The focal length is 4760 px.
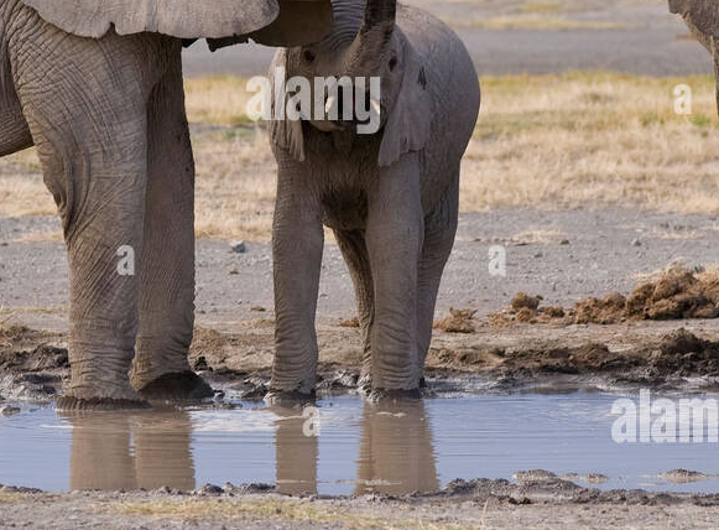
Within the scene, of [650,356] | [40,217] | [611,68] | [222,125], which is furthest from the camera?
[611,68]

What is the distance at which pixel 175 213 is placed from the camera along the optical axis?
17979 millimetres

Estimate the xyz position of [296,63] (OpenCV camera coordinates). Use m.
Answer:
(-0.24, -0.75, 17.72)

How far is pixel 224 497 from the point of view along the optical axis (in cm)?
1400

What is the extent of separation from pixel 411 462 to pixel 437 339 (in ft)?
17.4

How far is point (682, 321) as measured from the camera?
22058 millimetres

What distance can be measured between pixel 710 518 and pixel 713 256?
39.9ft

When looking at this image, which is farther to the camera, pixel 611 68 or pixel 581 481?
pixel 611 68

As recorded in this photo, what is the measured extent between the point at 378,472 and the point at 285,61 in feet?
10.0

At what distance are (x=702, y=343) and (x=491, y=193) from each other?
8.79 m

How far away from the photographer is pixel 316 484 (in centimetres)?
1496

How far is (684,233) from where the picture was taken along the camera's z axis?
1058 inches

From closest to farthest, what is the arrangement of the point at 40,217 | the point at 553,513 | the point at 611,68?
the point at 553,513 → the point at 40,217 → the point at 611,68

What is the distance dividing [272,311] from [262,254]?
3460 mm

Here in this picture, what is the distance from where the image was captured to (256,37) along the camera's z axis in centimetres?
1719

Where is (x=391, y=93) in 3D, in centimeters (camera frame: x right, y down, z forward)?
(12, -64, 1770)

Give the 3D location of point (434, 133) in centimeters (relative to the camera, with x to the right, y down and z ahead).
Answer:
(30, -52, 1890)

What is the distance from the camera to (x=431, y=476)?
15.3 m

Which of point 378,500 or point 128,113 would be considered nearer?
point 378,500

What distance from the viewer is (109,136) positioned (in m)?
16.9

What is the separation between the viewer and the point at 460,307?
23.0 meters

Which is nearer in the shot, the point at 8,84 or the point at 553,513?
the point at 553,513

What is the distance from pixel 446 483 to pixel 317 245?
3158mm
